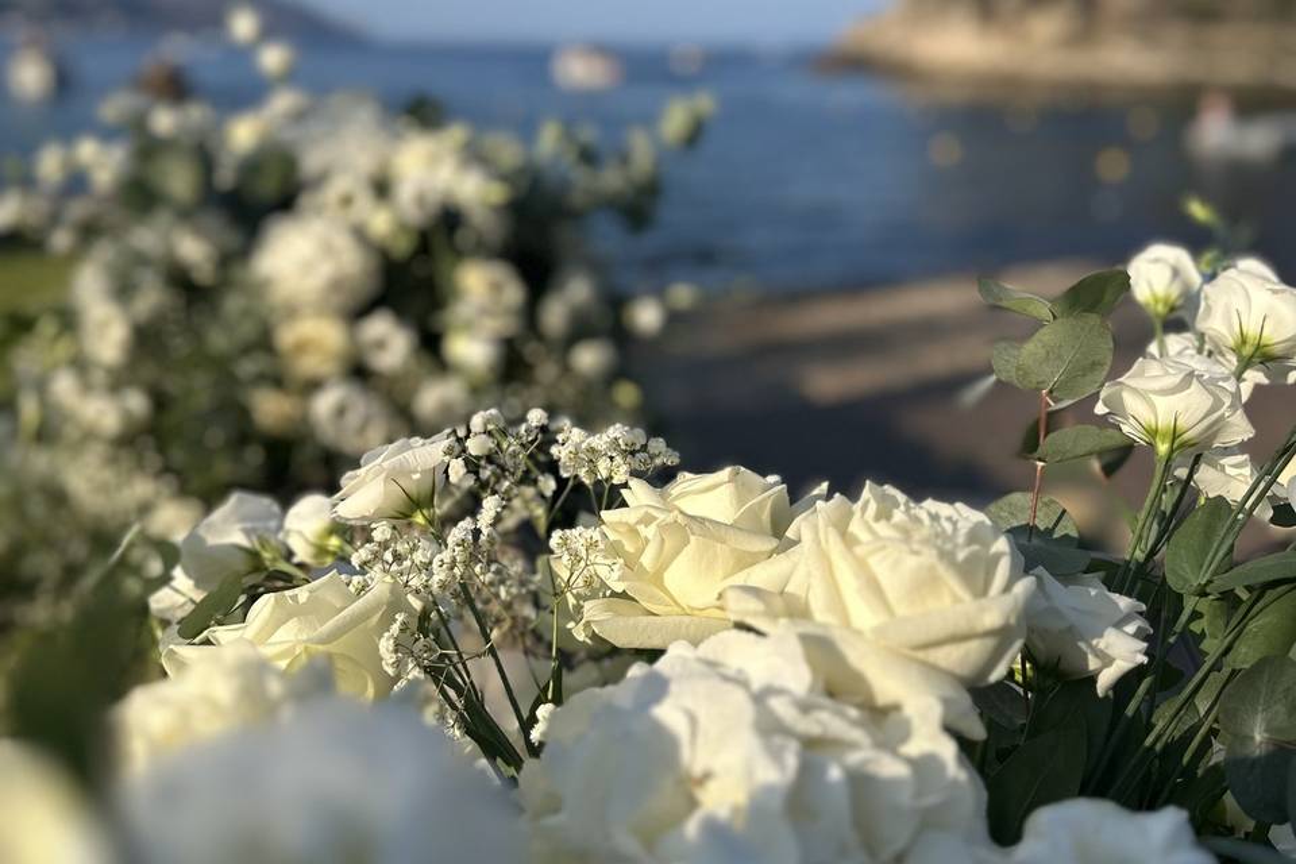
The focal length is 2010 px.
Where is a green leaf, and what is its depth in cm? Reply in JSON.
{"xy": [1036, 779], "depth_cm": 69.5}
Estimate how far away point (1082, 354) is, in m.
0.802
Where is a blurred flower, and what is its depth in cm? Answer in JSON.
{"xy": [313, 632], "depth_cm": 72.3}
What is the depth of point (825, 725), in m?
0.601
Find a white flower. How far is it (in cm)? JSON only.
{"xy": [895, 600], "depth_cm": 64.9}
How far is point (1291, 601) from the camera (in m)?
0.774
